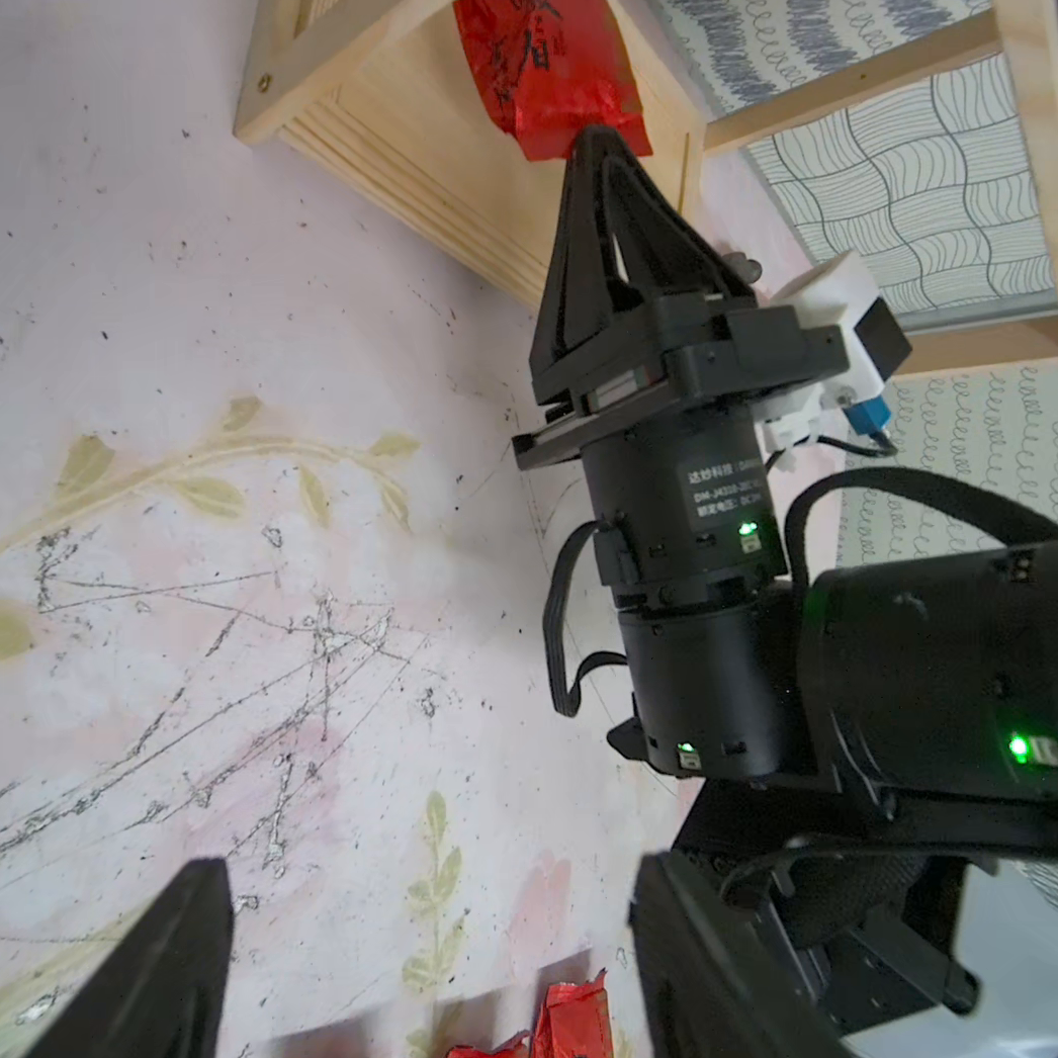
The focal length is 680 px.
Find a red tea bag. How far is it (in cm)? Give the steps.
Location: (537, 21)
Edges: (478, 89), (619, 35)
Size in pixels = √((619 − 478)² + (89 − 35)²) = 151 px
Actual size ≈ 5.4 cm
Depth = focal length × actual size / size in pixels = 680 × 5.4 / 151 = 24.3 cm
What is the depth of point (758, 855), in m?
0.201
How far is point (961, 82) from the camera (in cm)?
50.0
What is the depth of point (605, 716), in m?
0.419
